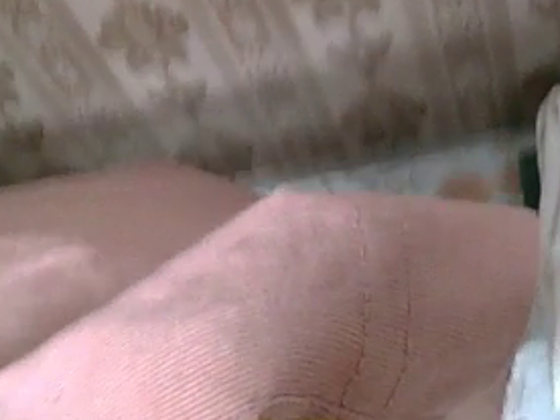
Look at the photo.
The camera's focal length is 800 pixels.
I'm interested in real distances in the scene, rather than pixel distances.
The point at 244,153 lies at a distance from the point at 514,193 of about 22 centimeters.
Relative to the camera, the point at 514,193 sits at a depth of 57 centimeters.
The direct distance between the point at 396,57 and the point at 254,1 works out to 11 centimeters.
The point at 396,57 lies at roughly 56 centimeters from the camera.
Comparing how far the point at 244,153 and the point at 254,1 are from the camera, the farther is the point at 244,153.
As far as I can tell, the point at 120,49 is 56 centimeters from the camera.
